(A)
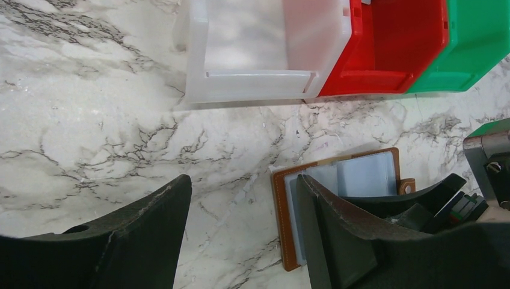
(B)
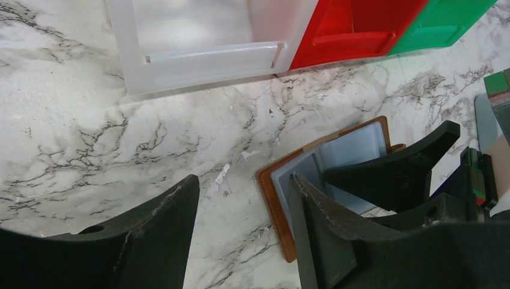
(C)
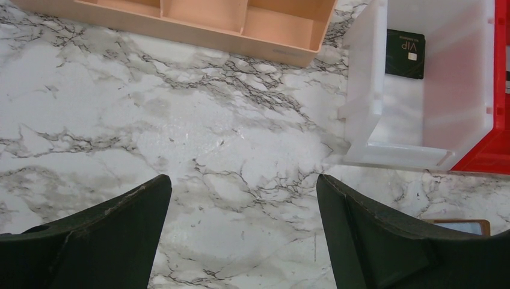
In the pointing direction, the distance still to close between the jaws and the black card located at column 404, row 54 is 20.9 cm.
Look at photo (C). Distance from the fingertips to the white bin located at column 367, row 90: 15.7 cm.
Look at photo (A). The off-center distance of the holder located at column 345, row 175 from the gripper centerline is 10.4 cm to the right.
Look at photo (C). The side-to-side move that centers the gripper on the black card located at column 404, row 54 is 19.0 cm to the right.
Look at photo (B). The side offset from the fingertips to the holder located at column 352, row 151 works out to 10.8 cm to the right.
